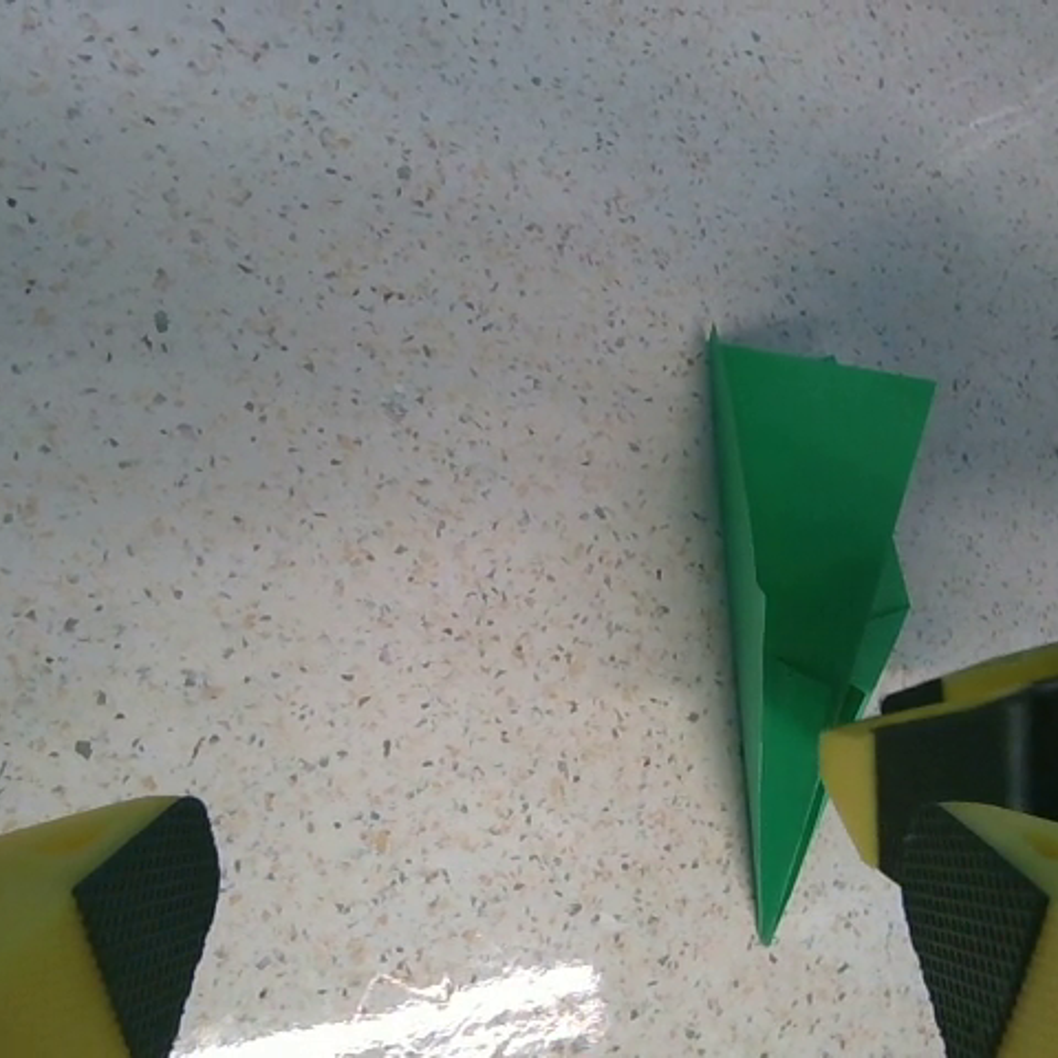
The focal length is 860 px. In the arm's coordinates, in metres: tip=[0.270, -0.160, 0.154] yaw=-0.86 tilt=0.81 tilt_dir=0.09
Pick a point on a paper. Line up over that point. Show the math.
Paper: at (812, 508)
Spot straight below the gripper: (266, 739)
Offset right in the image ≈ 0.169 m
Offset up in the image ≈ 0.071 m
Image right, in the arm's axes = (cos(yaw), sin(yaw)) = (cos(-0.86), sin(-0.86)) = (0.652, -0.758)
Image up, in the arm's axes = (-sin(yaw), cos(yaw)) = (0.758, 0.652)
Move = offset right * image right + offset up * image up = 0.169 * (0.652, -0.758) + 0.071 * (0.758, 0.652) = (0.164, -0.082) m
Goal = tip + move = (0.270, -0.160) + (0.164, -0.082) = (0.434, -0.242) m
Length of the move = sqrt(0.164^2 + (-0.082)^2) = 0.183 m
Lined up before the move (within 0.02 m)? 0.183 >= 0.02, so no
